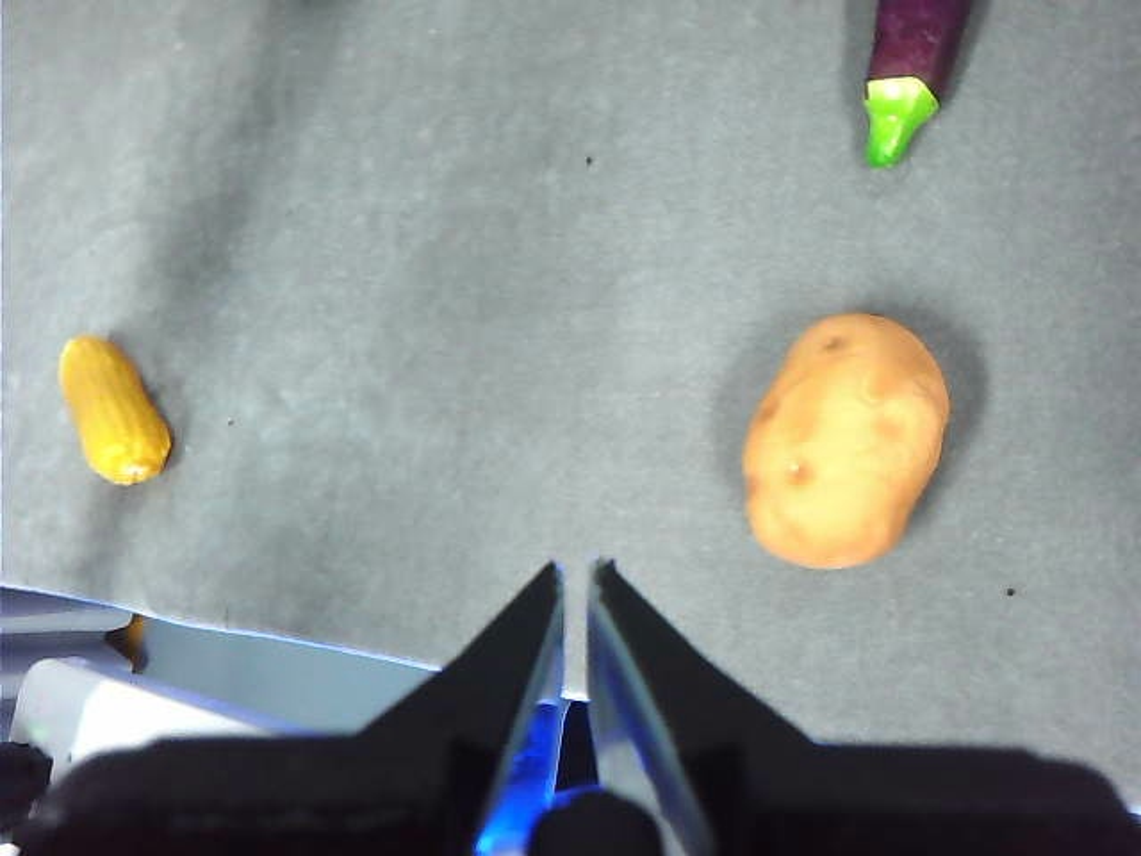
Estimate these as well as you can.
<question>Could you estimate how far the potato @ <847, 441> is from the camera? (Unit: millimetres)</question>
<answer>Somewhere near 265 millimetres.</answer>
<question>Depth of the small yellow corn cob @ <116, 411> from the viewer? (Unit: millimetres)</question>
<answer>Depth: 511 millimetres.</answer>
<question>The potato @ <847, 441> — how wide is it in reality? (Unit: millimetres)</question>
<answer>Maybe 62 millimetres.</answer>
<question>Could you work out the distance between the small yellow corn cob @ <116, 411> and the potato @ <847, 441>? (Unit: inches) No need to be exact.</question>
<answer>Approximately 18 inches.</answer>
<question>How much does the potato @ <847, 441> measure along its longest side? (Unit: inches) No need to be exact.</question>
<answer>My estimate is 4 inches.</answer>
